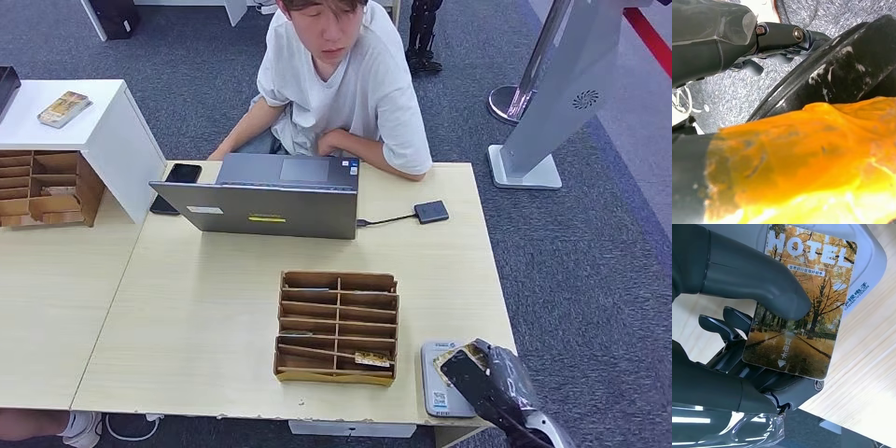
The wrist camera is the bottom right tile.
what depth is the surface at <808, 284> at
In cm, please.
12.1

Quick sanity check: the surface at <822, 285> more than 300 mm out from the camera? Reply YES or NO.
NO

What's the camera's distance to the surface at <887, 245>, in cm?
16.8

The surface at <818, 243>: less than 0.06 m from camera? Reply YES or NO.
NO

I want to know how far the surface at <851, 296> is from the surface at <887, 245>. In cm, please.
6.5

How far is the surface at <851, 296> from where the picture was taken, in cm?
15.0

